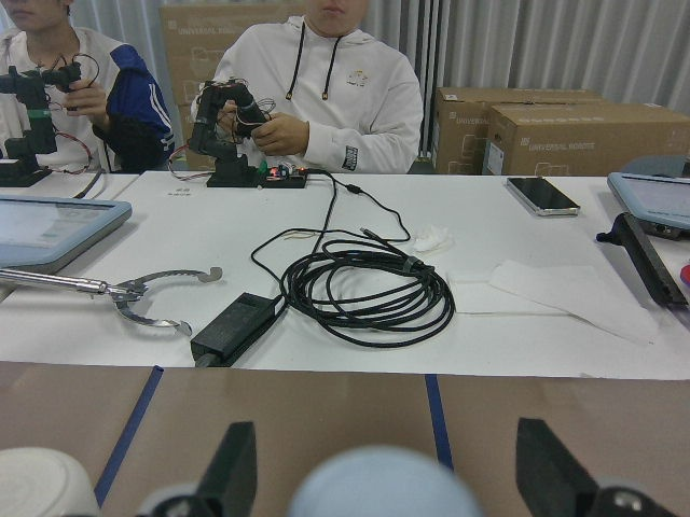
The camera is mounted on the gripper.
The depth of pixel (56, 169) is 1085 millimetres.
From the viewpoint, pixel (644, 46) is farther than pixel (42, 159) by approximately 1886 millimetres.
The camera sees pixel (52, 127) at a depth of 1025 millimetres.
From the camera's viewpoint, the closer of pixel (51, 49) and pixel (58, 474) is pixel (58, 474).
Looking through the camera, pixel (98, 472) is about 354 millimetres away.
